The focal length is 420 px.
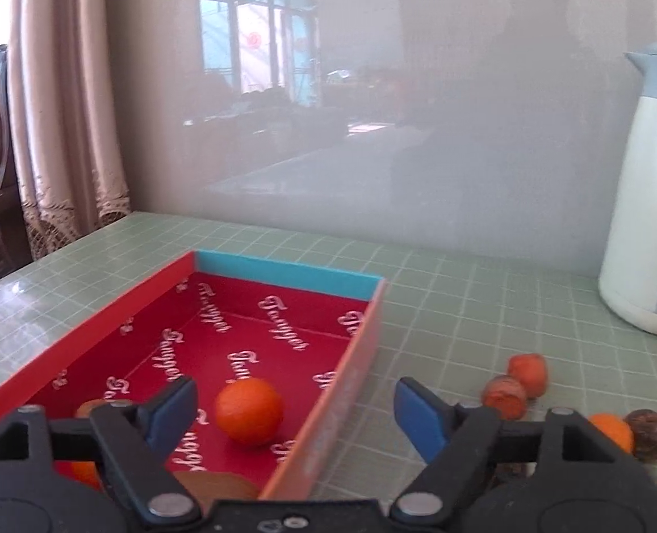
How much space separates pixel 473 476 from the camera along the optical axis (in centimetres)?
6.4

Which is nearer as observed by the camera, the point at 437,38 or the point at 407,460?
the point at 407,460

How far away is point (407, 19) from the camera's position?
16.91 inches

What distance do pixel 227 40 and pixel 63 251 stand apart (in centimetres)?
38.1

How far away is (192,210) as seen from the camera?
675 millimetres

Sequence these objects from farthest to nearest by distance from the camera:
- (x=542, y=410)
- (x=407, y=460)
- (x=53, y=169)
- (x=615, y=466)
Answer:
(x=53, y=169), (x=542, y=410), (x=407, y=460), (x=615, y=466)

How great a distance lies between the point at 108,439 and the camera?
6.9cm

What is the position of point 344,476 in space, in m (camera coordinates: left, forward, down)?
(-0.010, 0.213, 0.115)

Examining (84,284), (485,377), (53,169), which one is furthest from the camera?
(53,169)

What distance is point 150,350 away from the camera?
0.306 m

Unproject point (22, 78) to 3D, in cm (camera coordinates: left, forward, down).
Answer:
(51.3, 53.1, -33.3)

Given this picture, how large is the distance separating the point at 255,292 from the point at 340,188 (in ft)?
0.820

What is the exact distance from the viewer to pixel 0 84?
1.999 feet

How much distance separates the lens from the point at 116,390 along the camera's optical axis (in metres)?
0.265

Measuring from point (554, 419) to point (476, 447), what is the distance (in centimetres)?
2.4

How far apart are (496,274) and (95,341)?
1.269ft

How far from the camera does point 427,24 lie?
16.63 inches

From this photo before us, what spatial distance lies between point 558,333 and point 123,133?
0.739m

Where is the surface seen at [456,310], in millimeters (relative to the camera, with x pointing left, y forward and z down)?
(-116, 369, 39)

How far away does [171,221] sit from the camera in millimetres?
610

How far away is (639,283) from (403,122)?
1.044 ft

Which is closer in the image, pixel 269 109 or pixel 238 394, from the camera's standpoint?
pixel 238 394
